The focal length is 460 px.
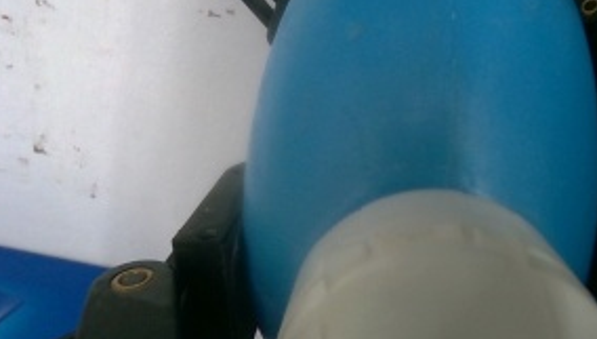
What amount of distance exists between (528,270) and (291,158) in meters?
0.037

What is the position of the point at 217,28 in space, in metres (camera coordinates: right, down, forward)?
(-0.046, -0.083, 0.273)

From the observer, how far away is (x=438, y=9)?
0.212ft

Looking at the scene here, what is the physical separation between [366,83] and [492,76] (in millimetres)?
18

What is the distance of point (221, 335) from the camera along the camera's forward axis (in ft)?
0.253

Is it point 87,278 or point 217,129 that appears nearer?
point 217,129

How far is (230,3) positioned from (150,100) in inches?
3.07

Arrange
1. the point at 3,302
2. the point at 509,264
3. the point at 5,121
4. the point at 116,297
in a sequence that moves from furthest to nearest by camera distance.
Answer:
the point at 5,121, the point at 3,302, the point at 116,297, the point at 509,264

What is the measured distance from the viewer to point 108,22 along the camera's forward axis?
27.9cm

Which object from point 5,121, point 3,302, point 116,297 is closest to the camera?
point 116,297

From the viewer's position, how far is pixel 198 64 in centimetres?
28.1

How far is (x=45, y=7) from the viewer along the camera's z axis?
28.0 centimetres

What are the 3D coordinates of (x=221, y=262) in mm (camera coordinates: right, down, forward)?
(-12, 15, 75)

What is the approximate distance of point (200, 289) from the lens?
0.250ft

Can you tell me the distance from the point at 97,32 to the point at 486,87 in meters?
0.271

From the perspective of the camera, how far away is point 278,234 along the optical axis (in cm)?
7.3

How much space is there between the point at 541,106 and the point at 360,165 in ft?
0.094

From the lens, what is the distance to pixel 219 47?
27.7 cm

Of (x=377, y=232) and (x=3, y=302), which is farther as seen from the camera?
(x=3, y=302)

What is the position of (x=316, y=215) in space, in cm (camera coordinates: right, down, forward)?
(0.3, 0.7, 6.8)

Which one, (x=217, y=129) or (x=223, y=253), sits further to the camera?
(x=217, y=129)

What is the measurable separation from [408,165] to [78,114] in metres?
0.284

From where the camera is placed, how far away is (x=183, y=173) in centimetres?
30.7
